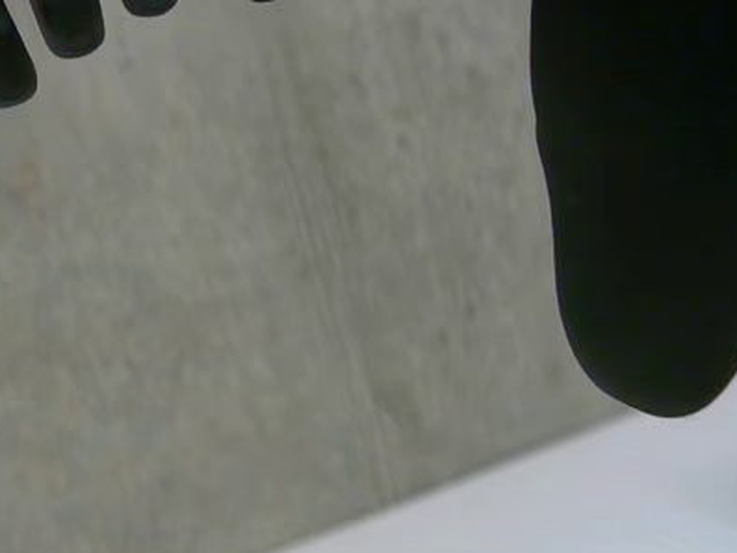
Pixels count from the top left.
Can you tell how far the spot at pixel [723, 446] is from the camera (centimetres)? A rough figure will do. That's 71 cm.
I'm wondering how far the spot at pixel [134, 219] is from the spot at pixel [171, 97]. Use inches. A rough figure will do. Estimated: 5 in.
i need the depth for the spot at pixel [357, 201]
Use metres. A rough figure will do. Roughly 0.73 m.
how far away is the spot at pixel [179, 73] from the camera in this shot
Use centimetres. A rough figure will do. It's roughly 66 cm from the lens.
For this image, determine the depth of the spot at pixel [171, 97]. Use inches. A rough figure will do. 26 in, roughly.
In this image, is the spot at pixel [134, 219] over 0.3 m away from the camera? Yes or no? yes
